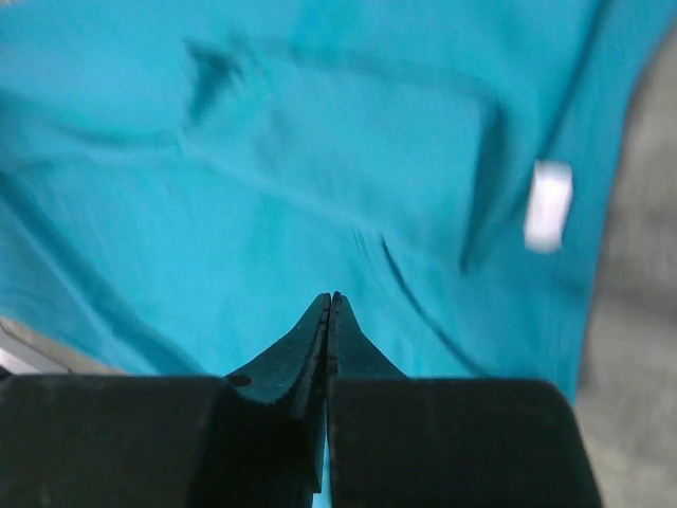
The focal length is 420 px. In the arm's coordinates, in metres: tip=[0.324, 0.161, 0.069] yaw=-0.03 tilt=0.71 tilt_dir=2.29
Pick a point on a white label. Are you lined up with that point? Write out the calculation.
White label: pixel (553, 180)
Going straight down, the gripper lands at: (395, 255)
Error right in the picture ≈ 0.061 m
Error up in the picture ≈ 0.041 m
Picture right, in the arm's axes = (cos(yaw), sin(yaw)) = (cos(-0.03), sin(-0.03)) = (1.000, -0.030)
Picture up, in the arm's axes = (-sin(yaw), cos(yaw)) = (0.030, 1.000)
Move = error right × picture right + error up × picture up = 0.061 × (1.000, -0.030) + 0.041 × (0.030, 1.000) = (0.062, 0.039) m
New position = tip + move = (0.324, 0.161) + (0.062, 0.039) = (0.386, 0.200) m
Length of the move = √(0.062² + 0.039²) = 0.073 m
Lined up (within 0.02 m)? 0.073 ≥ 0.02, so no
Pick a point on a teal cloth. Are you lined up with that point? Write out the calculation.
Teal cloth: pixel (217, 163)
Going straight down, the gripper lands at: (395, 255)
Error right in the picture ≈ -0.087 m
Error up in the picture ≈ 0.037 m
Picture right, in the arm's axes = (cos(yaw), sin(yaw)) = (cos(-0.03), sin(-0.03)) = (1.000, -0.030)
Picture up, in the arm's axes = (-sin(yaw), cos(yaw)) = (0.030, 1.000)
Move = error right × picture right + error up × picture up = -0.087 × (1.000, -0.030) + 0.037 × (0.030, 1.000) = (-0.086, 0.040) m
New position = tip + move = (0.324, 0.161) + (-0.086, 0.040) = (0.238, 0.201) m
Length of the move = √((-0.086)² + 0.040²) = 0.095 m
Lined up (within 0.02 m)? 0.095 ≥ 0.02, so no
